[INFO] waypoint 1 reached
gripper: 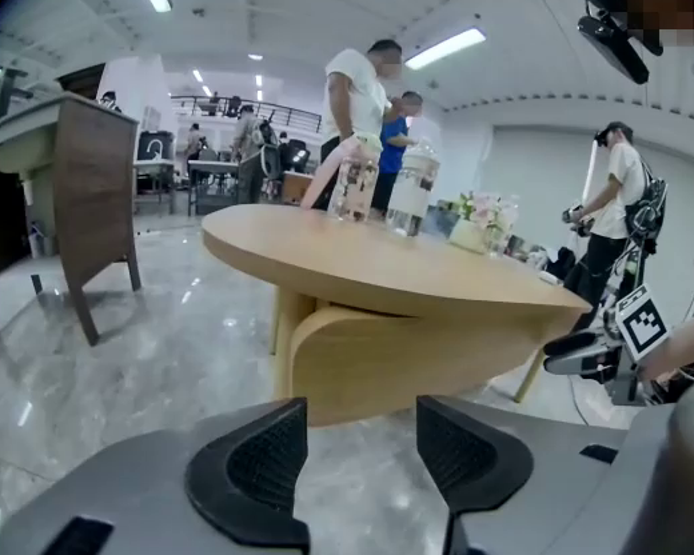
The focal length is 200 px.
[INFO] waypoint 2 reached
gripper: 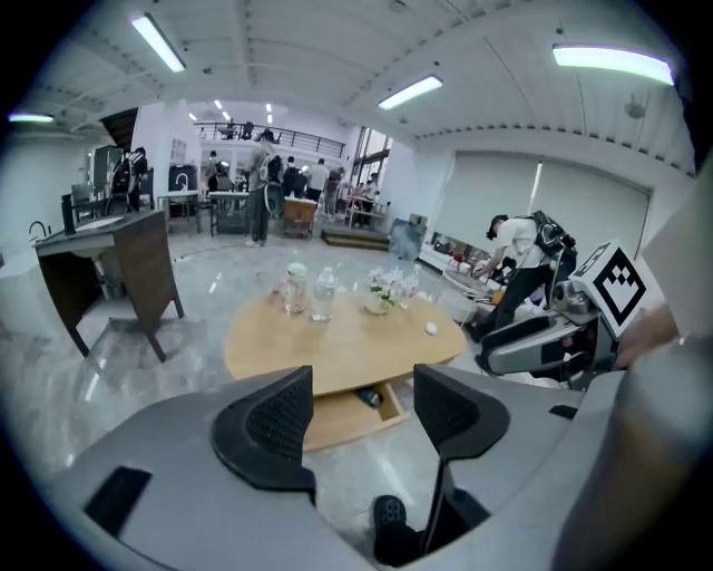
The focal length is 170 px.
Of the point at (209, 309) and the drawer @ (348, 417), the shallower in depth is the drawer @ (348, 417).
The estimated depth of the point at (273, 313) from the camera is 60.0 centimetres.
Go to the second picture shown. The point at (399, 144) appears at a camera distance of 375.9 centimetres.
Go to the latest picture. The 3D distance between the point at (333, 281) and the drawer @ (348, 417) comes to 43.0 centimetres.
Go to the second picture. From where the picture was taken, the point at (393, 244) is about 363.2 centimetres away.
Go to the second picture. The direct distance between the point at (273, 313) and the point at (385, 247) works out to 356.6 centimetres.
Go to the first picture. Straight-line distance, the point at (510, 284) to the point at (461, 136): 439.8 centimetres.
